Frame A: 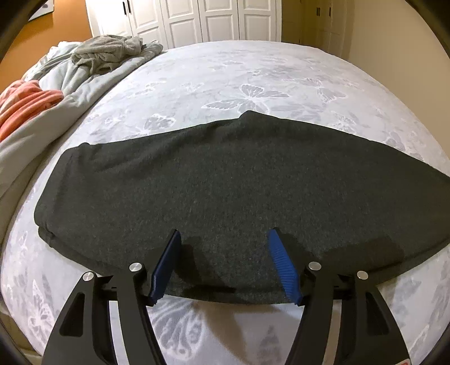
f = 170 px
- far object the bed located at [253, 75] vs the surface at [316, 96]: The bed located at [253, 75].
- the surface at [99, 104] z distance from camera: 421 millimeters.
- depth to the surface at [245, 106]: 275 millimeters.
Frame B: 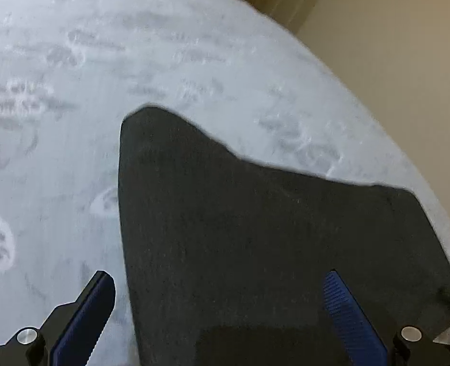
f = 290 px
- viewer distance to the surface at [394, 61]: 1743 millimeters.
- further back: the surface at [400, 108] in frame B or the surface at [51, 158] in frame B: The surface at [400, 108] in frame B.
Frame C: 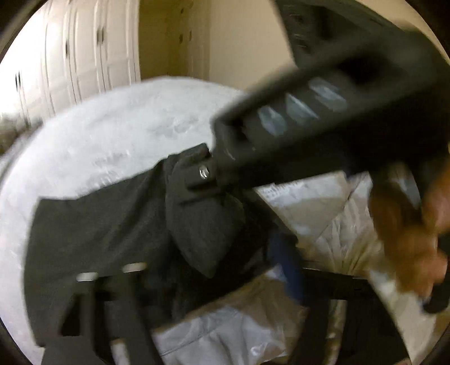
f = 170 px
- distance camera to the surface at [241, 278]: 161 millimeters.
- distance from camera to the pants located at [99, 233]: 148 millimeters.
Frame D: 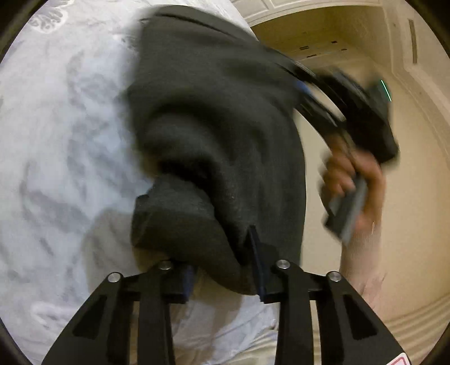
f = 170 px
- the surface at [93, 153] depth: 78 millimeters.
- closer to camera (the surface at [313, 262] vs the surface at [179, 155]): The surface at [179, 155].
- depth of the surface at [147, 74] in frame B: 353 millimeters.
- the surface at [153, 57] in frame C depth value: 2963 millimeters.
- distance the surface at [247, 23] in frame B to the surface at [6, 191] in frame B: 934 millimeters.
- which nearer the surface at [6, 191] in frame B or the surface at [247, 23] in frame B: The surface at [6, 191] in frame B.
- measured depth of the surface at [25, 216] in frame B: 156 millimeters.
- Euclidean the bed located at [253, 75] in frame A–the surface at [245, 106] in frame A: 189 millimeters.
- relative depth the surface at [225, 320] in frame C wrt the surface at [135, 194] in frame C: -54 millimeters.
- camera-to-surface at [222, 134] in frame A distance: 208 millimeters.
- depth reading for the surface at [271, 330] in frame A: 94 millimeters.
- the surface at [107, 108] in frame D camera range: 85 millimeters.
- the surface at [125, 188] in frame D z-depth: 95 millimeters.
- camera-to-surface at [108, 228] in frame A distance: 141 millimeters.
